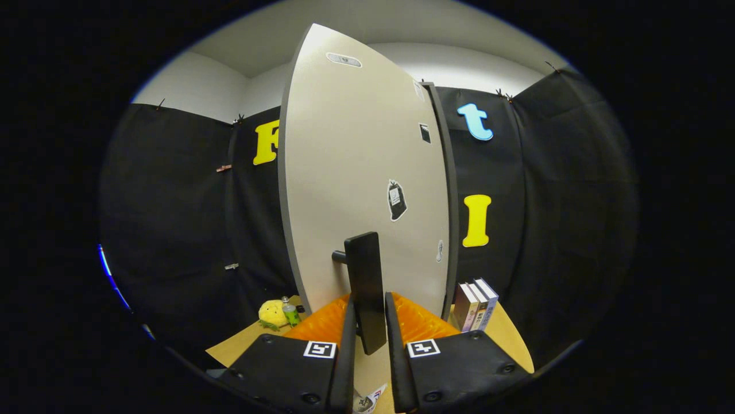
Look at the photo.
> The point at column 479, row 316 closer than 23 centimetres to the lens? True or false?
false
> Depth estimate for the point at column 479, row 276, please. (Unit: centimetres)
82.7
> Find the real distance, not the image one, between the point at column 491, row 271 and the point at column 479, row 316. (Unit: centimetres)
47.3
